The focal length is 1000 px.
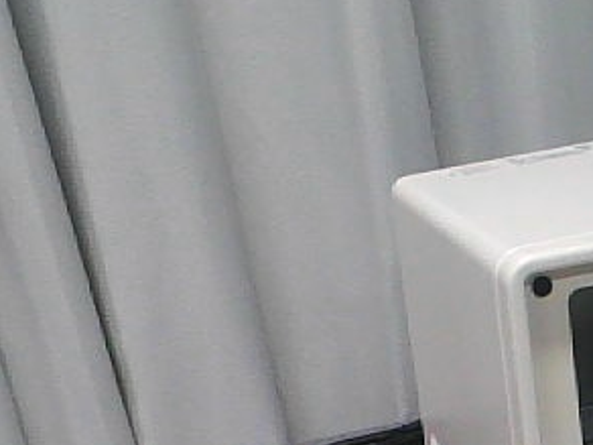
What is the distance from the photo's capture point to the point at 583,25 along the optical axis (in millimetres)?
696

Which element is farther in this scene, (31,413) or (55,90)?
(31,413)

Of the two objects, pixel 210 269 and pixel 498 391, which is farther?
pixel 210 269

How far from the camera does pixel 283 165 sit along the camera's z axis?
700mm

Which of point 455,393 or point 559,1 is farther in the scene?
point 559,1

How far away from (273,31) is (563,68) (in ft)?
0.655

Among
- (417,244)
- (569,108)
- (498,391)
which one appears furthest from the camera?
(569,108)

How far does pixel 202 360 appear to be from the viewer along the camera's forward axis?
0.696 m

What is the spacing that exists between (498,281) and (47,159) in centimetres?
38.1

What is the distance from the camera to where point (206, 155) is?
676 millimetres

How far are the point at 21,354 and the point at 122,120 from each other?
0.581 ft

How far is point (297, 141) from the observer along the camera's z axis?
697 millimetres

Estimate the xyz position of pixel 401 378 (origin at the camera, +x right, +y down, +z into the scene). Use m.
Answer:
(0.078, 0.116, 0.734)

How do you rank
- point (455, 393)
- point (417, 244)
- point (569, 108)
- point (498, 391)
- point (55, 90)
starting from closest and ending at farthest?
point (498, 391), point (455, 393), point (417, 244), point (55, 90), point (569, 108)

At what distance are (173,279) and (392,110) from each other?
187mm

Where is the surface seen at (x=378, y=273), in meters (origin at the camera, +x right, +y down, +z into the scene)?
(0.059, 0.037, 0.716)

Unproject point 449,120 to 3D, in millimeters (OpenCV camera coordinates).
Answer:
(109, -72, 715)

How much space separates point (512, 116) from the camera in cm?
69.2

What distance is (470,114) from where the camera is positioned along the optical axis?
28.03 inches

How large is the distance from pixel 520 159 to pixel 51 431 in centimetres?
38.1

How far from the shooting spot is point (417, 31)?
27.28 inches

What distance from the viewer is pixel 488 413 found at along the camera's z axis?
1.332 ft

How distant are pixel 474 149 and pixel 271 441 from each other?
257 millimetres
